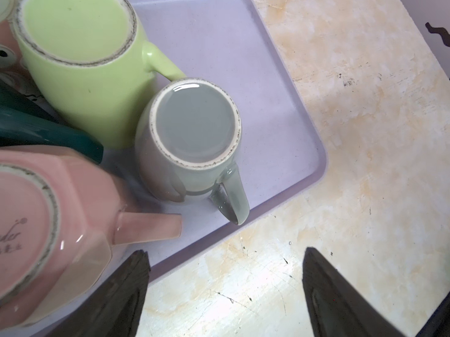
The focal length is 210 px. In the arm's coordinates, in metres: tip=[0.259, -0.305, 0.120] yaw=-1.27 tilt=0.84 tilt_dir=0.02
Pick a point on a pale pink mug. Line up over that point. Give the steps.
Pale pink mug: pixel (29, 214)
Spot straight below the gripper: (189, 240)
Error right in the picture ≈ -0.077 m
Error up in the picture ≈ 0.020 m
Picture right, in the arm's axes = (cos(yaw), sin(yaw)) = (cos(-1.27), sin(-1.27)) = (0.296, -0.955)
Picture up, in the arm's axes = (-sin(yaw), cos(yaw)) = (0.955, 0.296)
Move = error right × picture right + error up × picture up = -0.077 × (0.296, -0.955) + 0.020 × (0.955, 0.296) = (-0.004, 0.079) m
New position = tip + move = (0.259, -0.305) + (-0.004, 0.079) = (0.255, -0.226) m
Distance to move = √((-0.004)² + 0.079²) = 0.079 m
Lined up before the move (within 0.02 m)? 0.079 ≥ 0.02, so no
